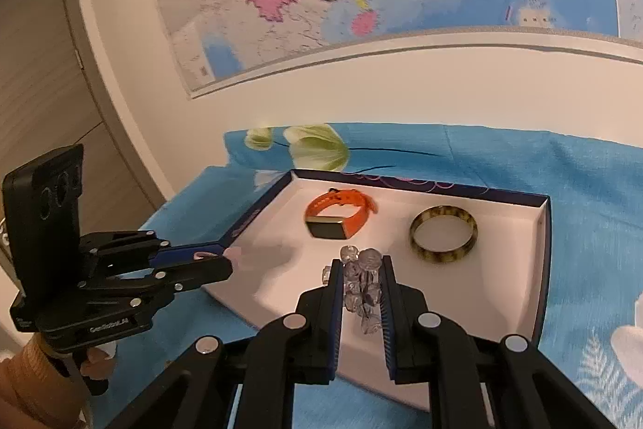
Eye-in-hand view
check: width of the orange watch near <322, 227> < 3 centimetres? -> no
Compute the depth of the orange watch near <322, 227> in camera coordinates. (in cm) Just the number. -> 27
